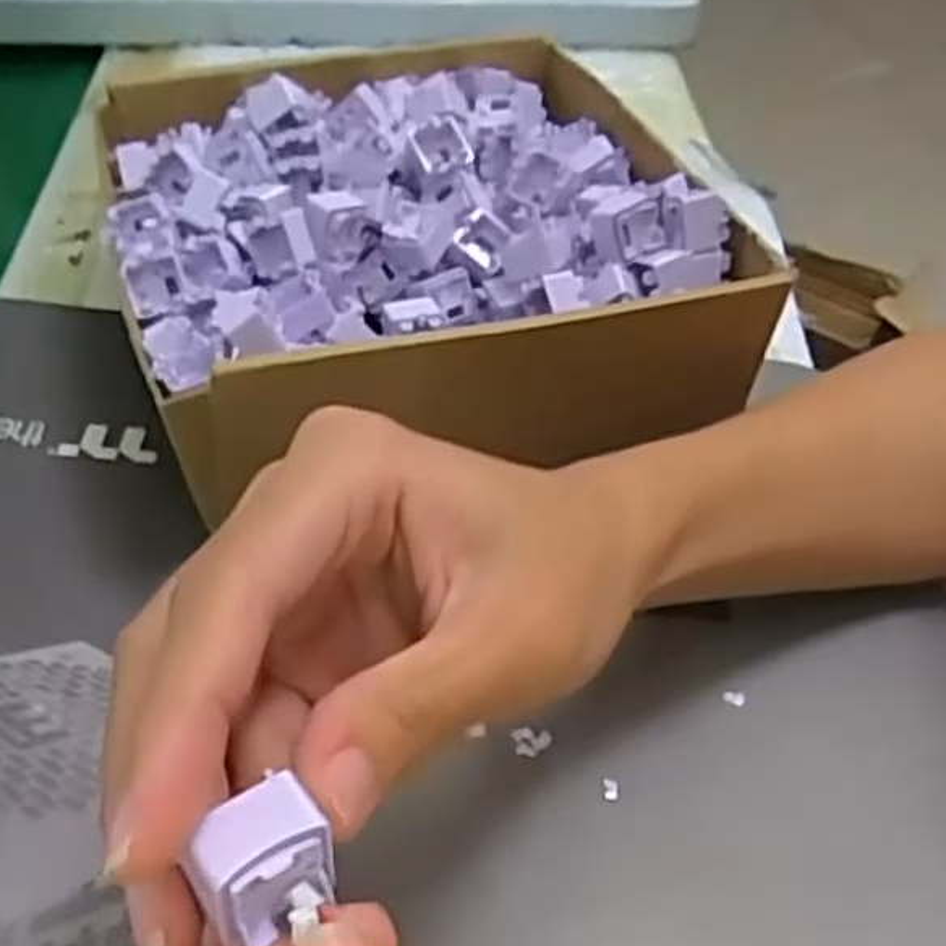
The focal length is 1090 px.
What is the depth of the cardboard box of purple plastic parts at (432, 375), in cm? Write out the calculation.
Endpoints: (146, 376), (785, 264)
Actual span ~ 24.9 cm
Span in the image = sqrt((785 - 146)**2 + (376 - 264)**2) = 649 px
Distance from the camera = focal length * actual span / span in the image = 1090 * 24.9 / 649 = 41.8 cm
